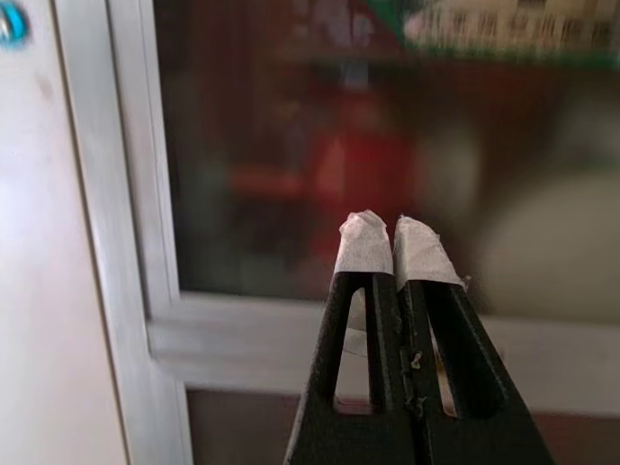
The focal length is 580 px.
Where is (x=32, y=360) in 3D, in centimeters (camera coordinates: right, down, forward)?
(-41.9, 19.4, 89.7)

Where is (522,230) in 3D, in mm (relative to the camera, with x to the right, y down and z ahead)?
(180, -2, 486)

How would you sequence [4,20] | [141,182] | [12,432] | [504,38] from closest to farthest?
[504,38] < [141,182] < [4,20] < [12,432]

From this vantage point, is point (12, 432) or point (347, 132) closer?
point (347, 132)

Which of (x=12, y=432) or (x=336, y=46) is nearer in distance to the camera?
(x=336, y=46)

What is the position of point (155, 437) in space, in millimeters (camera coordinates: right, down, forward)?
(-169, 225, 639)

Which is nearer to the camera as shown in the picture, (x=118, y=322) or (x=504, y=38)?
(x=504, y=38)

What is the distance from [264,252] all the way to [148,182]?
11.6cm

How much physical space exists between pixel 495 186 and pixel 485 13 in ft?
0.440

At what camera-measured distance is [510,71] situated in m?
0.434

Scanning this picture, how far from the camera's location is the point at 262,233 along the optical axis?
0.521 m

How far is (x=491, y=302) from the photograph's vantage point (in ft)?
1.693

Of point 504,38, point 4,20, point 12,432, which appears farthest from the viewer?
point 12,432

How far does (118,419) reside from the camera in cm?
92.3

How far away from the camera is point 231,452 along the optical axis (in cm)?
63.4

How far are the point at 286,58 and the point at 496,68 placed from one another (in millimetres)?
159

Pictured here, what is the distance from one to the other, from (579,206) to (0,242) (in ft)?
2.400

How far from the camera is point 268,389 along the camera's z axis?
581mm

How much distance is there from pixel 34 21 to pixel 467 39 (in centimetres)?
50.4

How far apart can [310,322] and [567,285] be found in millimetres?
234

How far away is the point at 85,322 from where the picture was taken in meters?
0.854

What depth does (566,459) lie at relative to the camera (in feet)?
1.876

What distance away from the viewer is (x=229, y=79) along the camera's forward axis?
0.466m
